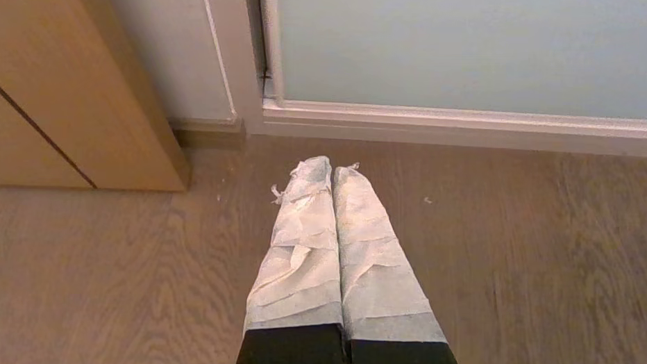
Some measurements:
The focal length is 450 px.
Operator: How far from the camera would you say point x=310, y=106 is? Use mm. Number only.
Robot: 777
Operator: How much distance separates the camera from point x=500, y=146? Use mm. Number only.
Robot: 836
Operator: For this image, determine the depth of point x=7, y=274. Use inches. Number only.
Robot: 27.1
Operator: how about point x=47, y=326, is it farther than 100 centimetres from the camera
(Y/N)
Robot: N.
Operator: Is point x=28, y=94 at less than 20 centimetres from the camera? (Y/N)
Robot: N.
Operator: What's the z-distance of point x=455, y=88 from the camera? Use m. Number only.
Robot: 0.725
